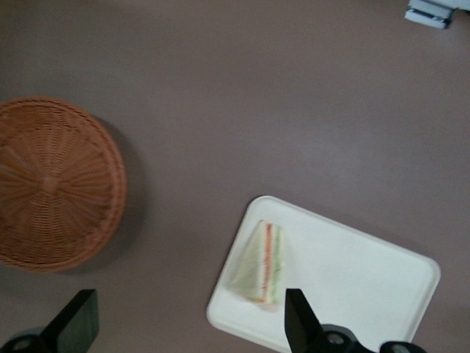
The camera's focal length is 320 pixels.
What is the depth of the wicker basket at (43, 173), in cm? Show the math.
Actual size ≈ 28.9 cm
Edges: (44, 98), (44, 271)
Size in the image = 271 - 98 = 173 px
Depth = focal length * actual size / size in the image = 320 * 28.9 / 173 = 53.5 cm
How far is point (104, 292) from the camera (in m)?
0.599
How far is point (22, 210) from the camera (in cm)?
57.4
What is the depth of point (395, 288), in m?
0.598
